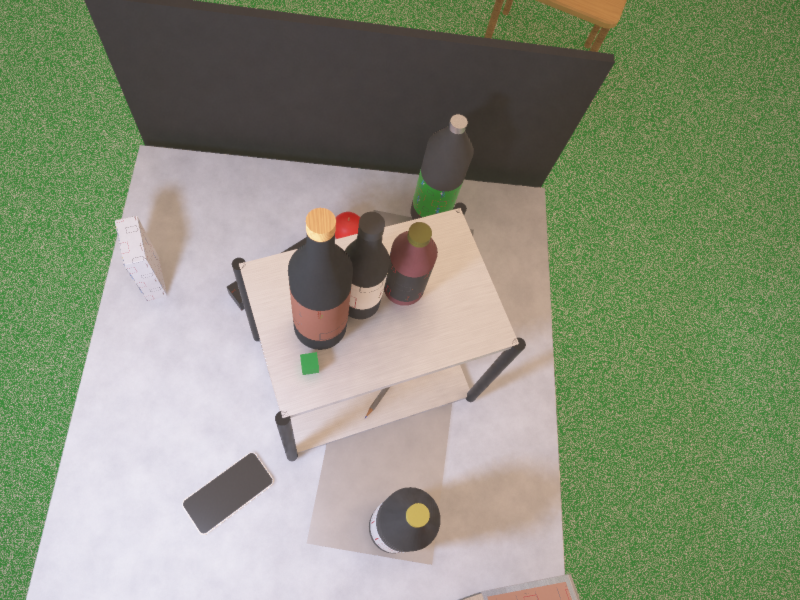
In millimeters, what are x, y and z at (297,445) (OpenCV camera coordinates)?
(-186, 265, 1142)

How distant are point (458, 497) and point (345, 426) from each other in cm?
24.6

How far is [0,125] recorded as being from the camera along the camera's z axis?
87.44 inches

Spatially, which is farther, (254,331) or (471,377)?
(471,377)

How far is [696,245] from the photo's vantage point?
93.50 inches

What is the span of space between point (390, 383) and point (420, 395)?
13.06 inches

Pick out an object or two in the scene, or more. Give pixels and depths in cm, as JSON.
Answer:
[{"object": "block", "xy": [309, 363], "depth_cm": 85.7}]

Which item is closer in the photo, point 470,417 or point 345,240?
point 345,240

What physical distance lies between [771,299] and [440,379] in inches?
67.21

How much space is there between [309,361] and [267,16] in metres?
0.621

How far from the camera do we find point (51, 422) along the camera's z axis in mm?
1861

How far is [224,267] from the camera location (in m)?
1.276

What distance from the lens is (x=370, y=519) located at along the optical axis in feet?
3.623

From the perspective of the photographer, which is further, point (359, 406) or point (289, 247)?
point (289, 247)

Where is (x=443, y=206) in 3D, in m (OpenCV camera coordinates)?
(0.088, -0.190, 1.276)

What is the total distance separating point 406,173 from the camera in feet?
4.649

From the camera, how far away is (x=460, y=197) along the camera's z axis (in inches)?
55.42

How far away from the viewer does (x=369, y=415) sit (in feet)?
3.865
